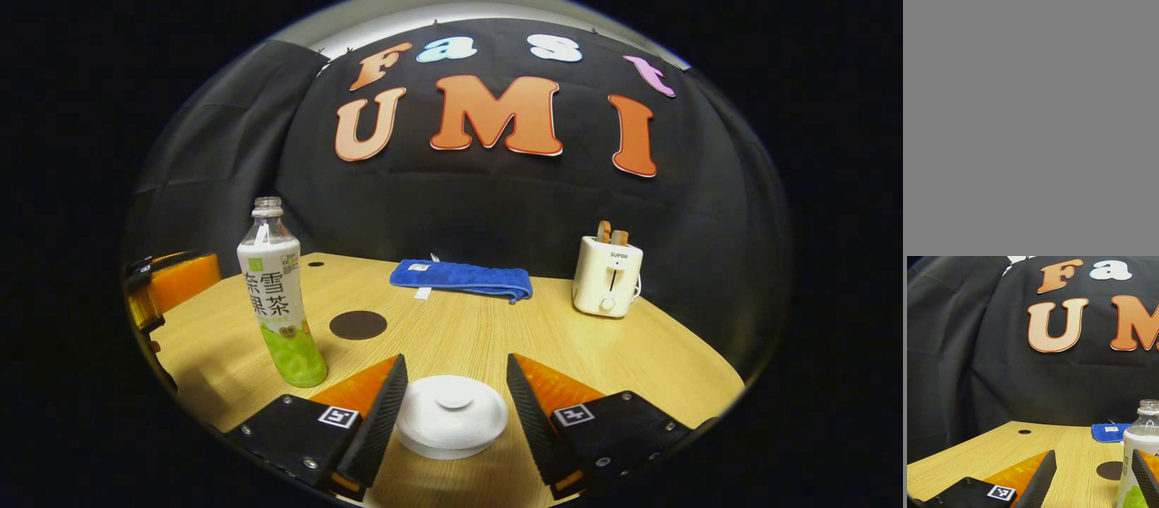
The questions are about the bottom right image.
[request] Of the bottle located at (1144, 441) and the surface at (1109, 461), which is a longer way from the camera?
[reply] surface at (1109, 461)
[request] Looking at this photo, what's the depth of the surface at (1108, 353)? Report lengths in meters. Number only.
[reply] 0.589
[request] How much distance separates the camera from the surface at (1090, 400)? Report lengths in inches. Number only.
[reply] 24.4
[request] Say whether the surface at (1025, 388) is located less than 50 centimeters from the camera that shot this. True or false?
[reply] False
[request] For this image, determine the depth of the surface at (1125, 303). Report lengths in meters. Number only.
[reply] 0.555
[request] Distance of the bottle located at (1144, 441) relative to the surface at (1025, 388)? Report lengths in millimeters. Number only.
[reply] 638
